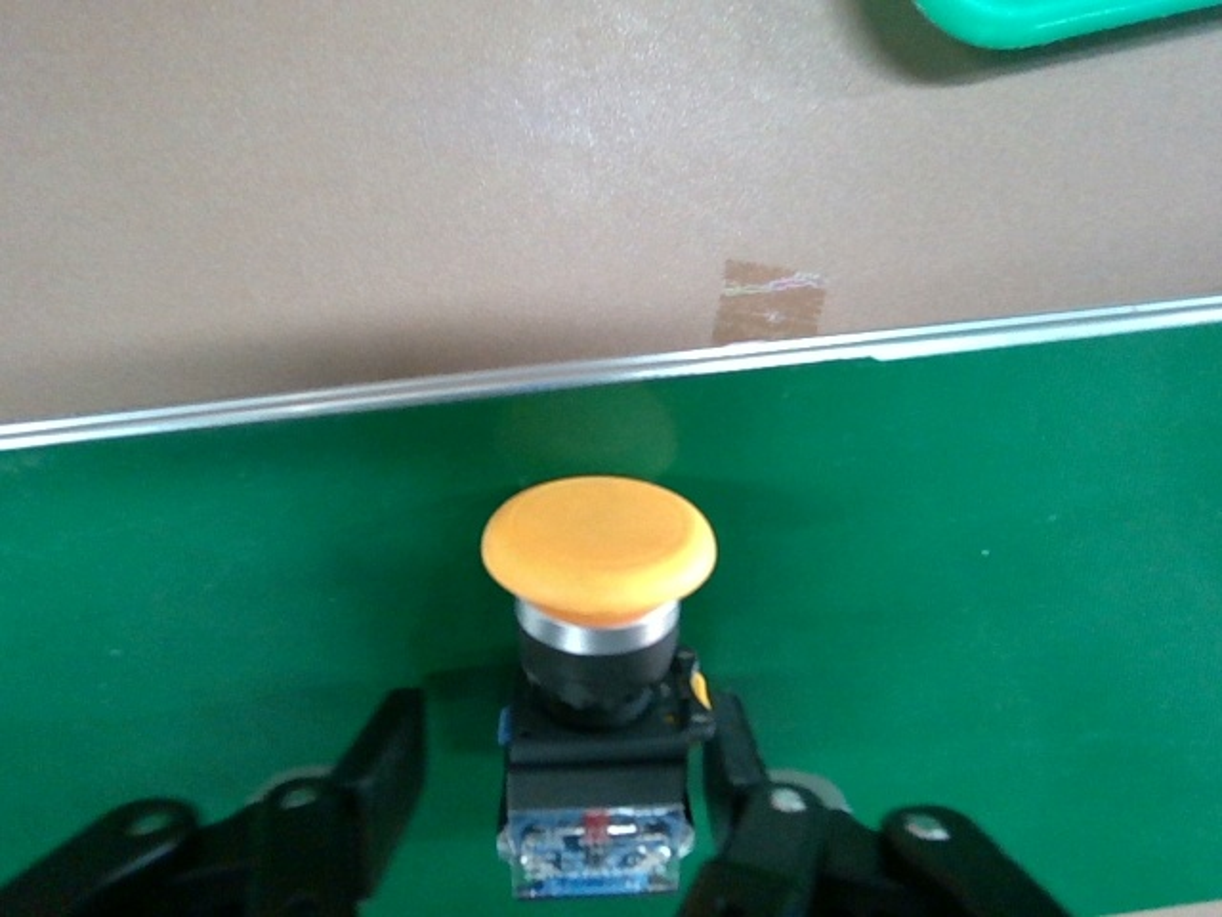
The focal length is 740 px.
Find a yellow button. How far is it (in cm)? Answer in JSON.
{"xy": [596, 549], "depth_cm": 12.2}
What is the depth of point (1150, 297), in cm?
21.2
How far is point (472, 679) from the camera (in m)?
0.15
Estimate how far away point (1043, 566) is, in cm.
15.6
